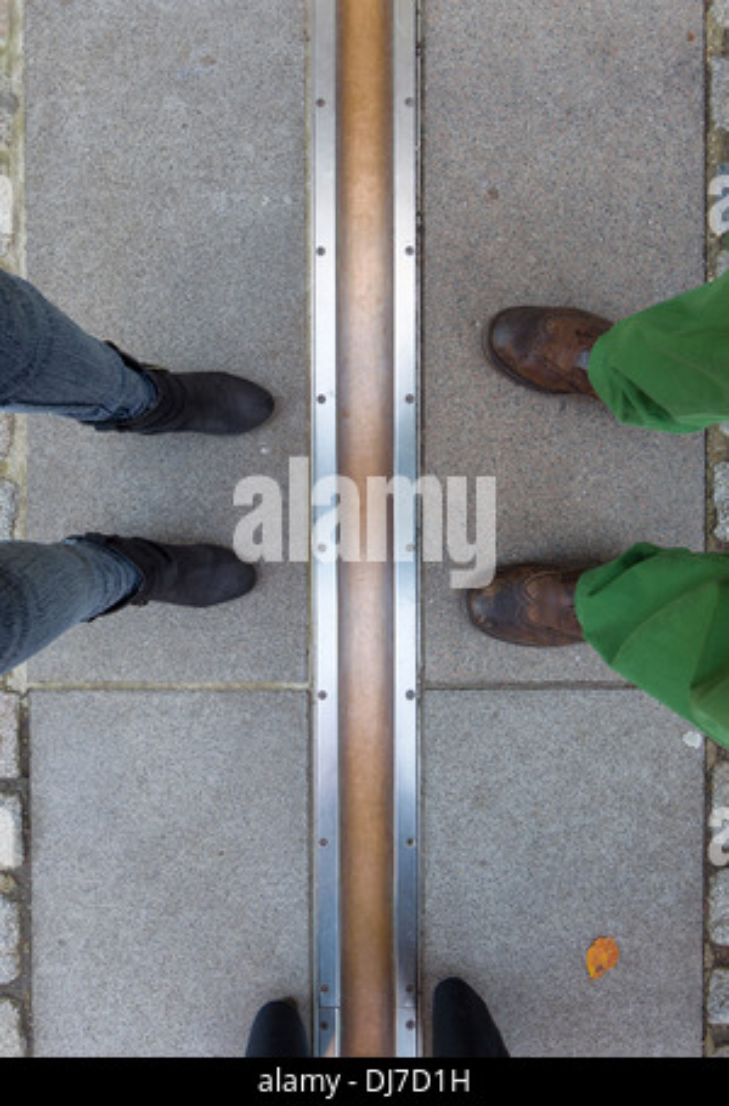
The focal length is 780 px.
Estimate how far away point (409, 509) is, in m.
1.163
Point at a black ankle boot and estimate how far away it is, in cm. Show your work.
Position in the image: (195, 402)
Endpoints: (95, 424), (273, 407)
Size in the image = sqrt((273 - 95)^2 + (424 - 407)^2) = 179 px
Physical size: about 25.0 cm
Depth = focal length * physical size / size in the image = 780 * 25.0 / 179 = 108.9 cm
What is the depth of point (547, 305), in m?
1.165
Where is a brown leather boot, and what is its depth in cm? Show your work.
Position in the image: (545, 346)
Endpoints: (484, 339), (589, 353)
Size in the image = sqrt((589 - 484)^2 + (353 - 339)^2) = 106 px
Physical size: about 15.0 cm
Depth = focal length * physical size / size in the image = 780 * 15.0 / 106 = 110.4 cm
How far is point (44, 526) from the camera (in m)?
1.169
